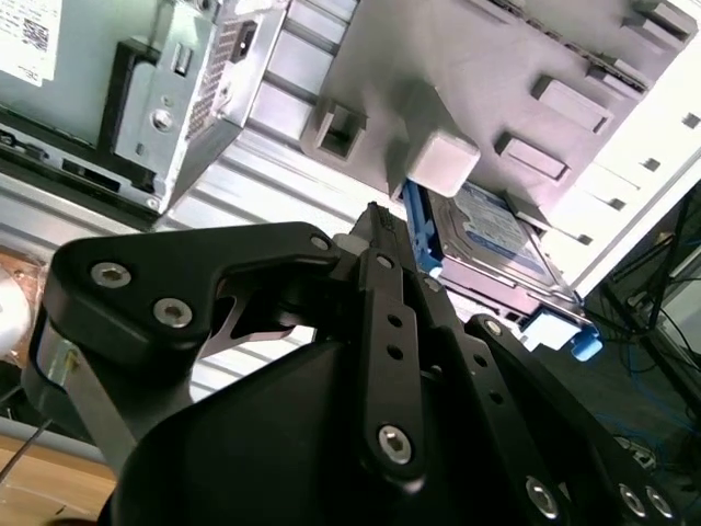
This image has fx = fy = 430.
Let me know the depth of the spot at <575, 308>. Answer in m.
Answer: 0.250
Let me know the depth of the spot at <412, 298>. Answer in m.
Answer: 0.120
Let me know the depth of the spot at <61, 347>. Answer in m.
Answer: 0.076
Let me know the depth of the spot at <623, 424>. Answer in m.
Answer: 1.687
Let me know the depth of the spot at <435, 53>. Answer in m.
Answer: 0.312
